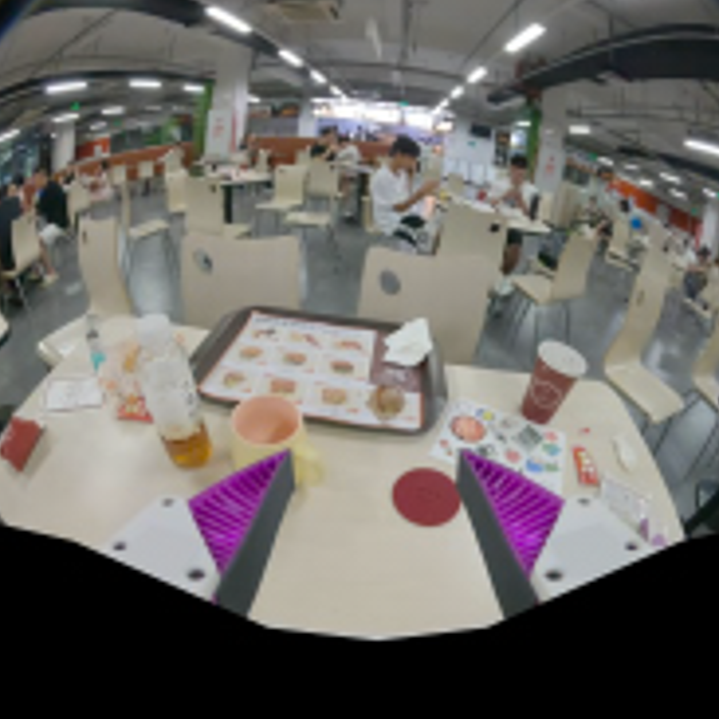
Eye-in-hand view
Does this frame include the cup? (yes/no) Yes
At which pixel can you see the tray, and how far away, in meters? [316, 367], 0.60m
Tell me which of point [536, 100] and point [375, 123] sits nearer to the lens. point [536, 100]
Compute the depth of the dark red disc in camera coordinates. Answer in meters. 0.41
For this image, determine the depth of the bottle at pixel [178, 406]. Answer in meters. 0.34
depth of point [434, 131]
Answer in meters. 6.41
